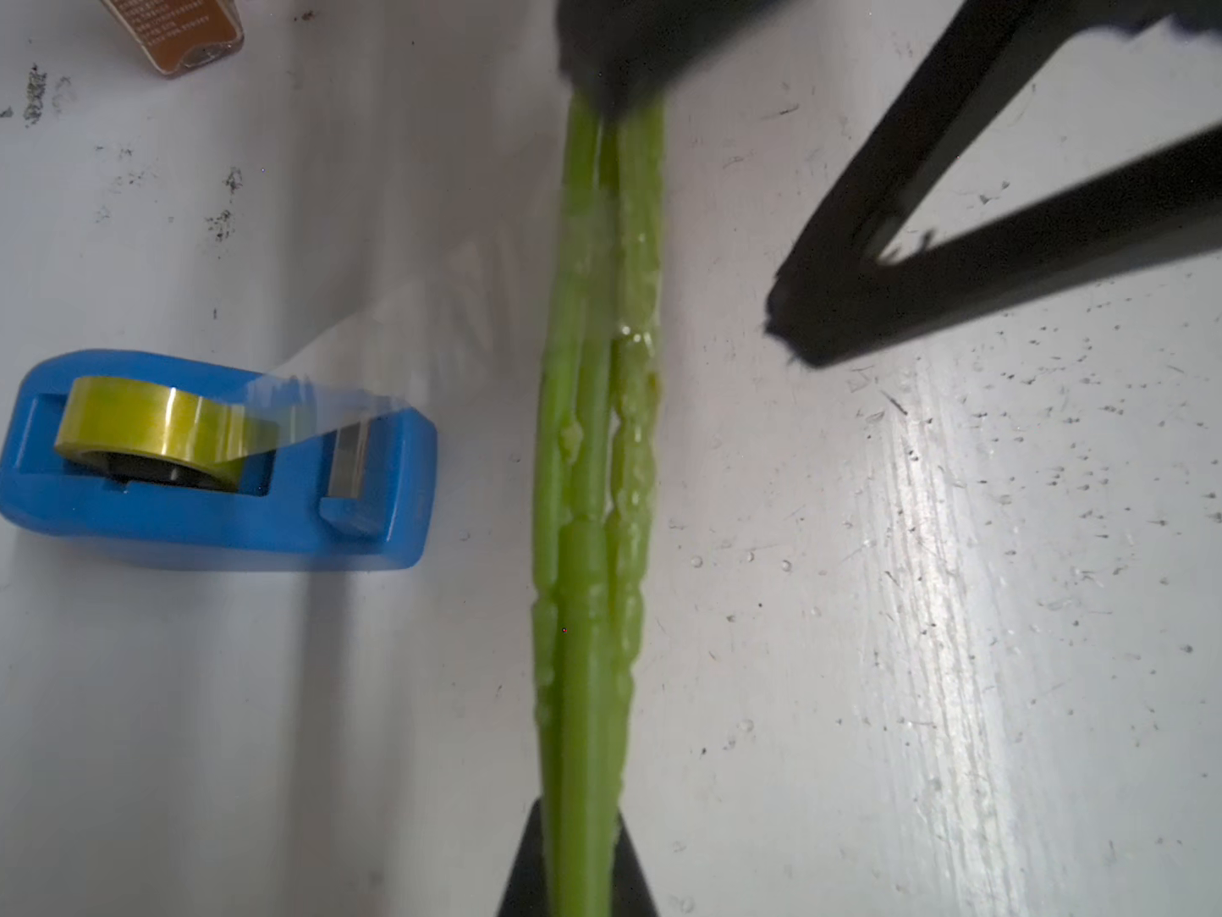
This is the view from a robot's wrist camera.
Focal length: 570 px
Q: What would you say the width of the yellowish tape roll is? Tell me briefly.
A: 1 inch or so.
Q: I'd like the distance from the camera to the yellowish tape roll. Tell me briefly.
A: It's roughly 6 inches from the lens.
